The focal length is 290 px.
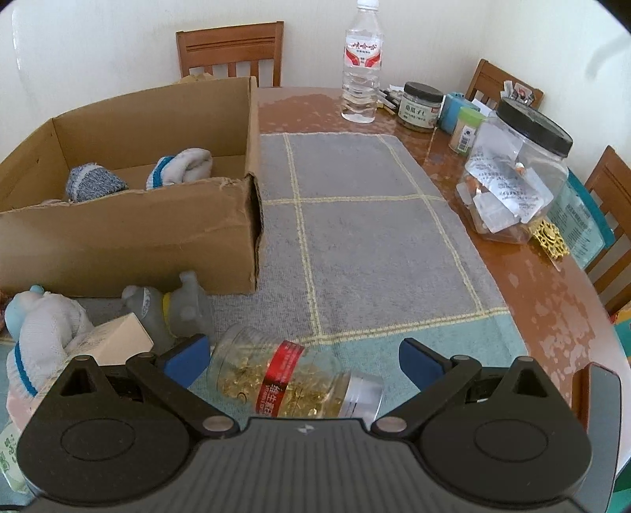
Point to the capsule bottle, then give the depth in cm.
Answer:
[295,379], 13.8 cm

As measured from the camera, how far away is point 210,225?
0.504 feet

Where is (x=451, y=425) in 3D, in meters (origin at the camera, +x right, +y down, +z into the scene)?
(0.031, 0.033, 0.051)

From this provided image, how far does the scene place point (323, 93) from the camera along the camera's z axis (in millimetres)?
529

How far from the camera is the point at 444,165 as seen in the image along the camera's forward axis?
370 millimetres

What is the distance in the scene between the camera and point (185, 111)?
0.28m

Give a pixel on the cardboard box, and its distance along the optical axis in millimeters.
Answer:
(130, 232), 144 millimeters

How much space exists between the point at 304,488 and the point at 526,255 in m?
0.35

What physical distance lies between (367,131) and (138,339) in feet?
1.38

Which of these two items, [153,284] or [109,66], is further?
[109,66]

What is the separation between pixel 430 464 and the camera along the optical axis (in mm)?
41

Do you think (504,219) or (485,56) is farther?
(485,56)

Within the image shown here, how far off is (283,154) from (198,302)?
245 millimetres

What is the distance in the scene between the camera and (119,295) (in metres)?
0.20

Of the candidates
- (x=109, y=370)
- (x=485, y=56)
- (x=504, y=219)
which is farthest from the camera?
(x=485, y=56)

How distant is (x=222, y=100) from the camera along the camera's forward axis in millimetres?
278

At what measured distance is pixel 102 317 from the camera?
191 millimetres

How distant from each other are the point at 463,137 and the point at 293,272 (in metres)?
0.37

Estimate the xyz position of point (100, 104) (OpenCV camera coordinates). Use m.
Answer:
(-0.244, -0.197, 0.242)
